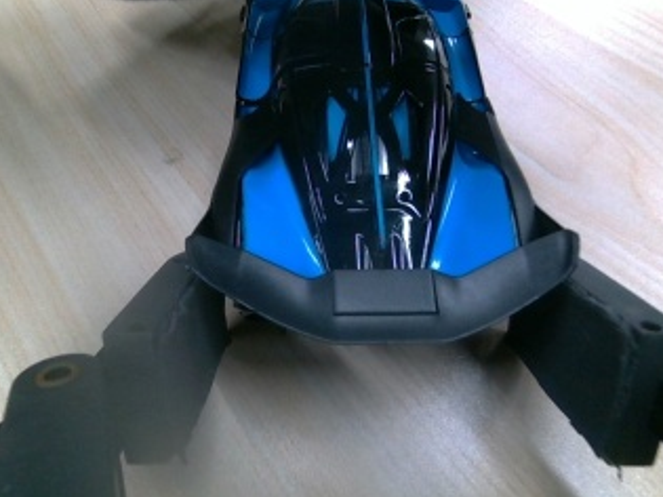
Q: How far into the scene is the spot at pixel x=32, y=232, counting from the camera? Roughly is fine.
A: 12 cm.
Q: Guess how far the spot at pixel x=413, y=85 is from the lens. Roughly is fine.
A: 9 cm.
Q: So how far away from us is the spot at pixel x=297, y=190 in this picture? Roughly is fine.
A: 8 cm.
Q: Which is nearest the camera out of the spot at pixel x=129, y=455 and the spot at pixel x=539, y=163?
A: The spot at pixel x=129, y=455.
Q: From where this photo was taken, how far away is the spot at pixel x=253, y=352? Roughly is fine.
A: 10 cm.
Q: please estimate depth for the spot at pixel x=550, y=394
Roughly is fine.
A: 8 cm.
